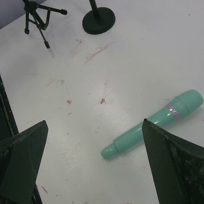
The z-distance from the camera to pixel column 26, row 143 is 4.2 inches.
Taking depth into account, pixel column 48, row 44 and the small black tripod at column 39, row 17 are 3.5 inches apart.
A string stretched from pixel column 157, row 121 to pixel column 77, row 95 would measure 8.6 inches.
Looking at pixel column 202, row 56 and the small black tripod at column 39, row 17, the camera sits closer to pixel column 202, row 56.
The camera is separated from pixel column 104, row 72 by 18.0 inches.
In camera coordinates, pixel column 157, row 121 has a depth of 13.2 inches.
